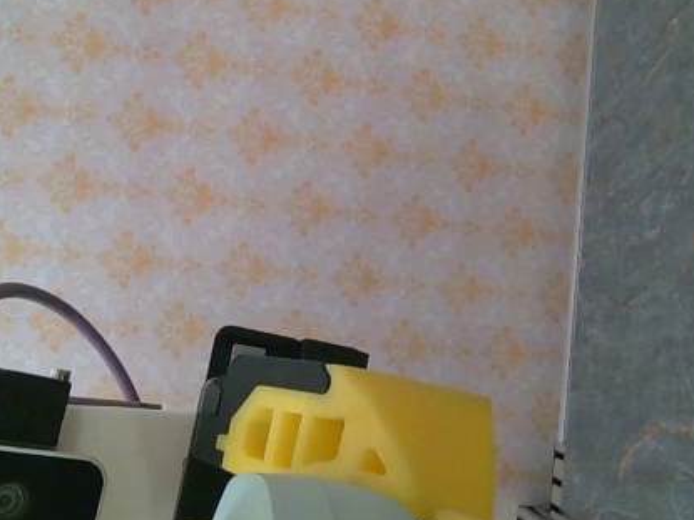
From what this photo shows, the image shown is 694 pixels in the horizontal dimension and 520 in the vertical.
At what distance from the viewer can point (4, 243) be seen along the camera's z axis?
661 millimetres

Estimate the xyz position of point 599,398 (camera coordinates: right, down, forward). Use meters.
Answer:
(0.244, 0.134, 0.621)

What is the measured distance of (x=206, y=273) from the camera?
698 mm

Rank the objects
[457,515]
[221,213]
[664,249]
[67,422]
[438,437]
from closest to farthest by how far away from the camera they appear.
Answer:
[457,515] → [438,437] → [67,422] → [664,249] → [221,213]

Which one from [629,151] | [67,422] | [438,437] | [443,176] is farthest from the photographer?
[443,176]

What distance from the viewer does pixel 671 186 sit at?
55.4cm

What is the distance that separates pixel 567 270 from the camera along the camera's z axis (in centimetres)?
77.9

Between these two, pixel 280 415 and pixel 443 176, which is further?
pixel 443 176

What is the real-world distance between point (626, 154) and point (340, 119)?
299 millimetres

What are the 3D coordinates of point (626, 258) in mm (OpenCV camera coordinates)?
(259, -1, 604)

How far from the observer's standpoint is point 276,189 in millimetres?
717

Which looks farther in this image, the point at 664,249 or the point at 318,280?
the point at 318,280

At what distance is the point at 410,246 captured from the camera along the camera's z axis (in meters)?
0.74

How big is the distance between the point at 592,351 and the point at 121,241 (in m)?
0.49

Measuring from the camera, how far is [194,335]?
27.24 inches

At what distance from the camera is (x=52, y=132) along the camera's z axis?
2.215 ft

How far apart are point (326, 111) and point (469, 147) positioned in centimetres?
16.9

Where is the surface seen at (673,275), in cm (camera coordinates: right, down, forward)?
(27.1, 1.3, 53.9)

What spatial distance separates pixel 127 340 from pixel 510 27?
55.8cm

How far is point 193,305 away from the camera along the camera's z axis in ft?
2.28

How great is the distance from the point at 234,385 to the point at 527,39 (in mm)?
736

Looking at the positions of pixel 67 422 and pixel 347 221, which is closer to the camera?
pixel 67 422

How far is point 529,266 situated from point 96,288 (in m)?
0.48
